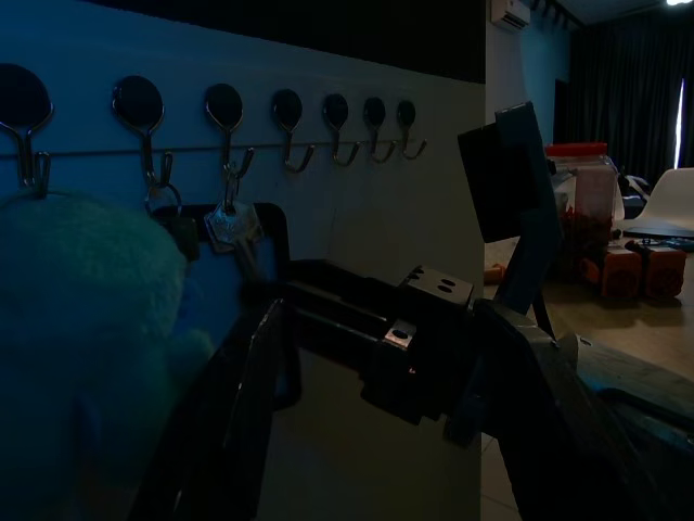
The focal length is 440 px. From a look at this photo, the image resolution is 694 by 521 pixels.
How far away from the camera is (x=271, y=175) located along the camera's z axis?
0.221m

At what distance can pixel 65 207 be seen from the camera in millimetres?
107

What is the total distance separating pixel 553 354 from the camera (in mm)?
81

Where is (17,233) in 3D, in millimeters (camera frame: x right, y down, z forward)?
(-75, -7, 99)

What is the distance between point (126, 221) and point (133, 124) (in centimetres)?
6.3

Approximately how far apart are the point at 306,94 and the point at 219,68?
0.059m

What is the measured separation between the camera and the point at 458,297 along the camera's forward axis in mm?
171

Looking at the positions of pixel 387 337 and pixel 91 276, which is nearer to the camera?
pixel 91 276

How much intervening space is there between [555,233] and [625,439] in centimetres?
9.7

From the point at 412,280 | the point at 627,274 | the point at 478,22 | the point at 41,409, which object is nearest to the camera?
the point at 41,409

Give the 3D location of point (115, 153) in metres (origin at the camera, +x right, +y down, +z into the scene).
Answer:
(-0.082, -0.039, 0.153)

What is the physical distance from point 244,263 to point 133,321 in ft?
0.299

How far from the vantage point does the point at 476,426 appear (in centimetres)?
12.4

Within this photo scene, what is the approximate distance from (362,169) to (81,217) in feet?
0.667

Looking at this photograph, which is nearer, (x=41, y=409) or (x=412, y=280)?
(x=41, y=409)

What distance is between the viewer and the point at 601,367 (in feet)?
0.576

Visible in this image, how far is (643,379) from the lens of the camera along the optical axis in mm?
173

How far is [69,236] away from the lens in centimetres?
10.2

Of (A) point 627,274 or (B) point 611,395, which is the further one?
(A) point 627,274

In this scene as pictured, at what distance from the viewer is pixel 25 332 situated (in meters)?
0.096

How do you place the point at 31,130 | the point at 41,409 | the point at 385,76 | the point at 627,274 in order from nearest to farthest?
the point at 41,409 → the point at 31,130 → the point at 385,76 → the point at 627,274

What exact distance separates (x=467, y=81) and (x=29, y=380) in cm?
37.5

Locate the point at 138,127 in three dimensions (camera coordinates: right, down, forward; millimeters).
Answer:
(-77, -50, 158)
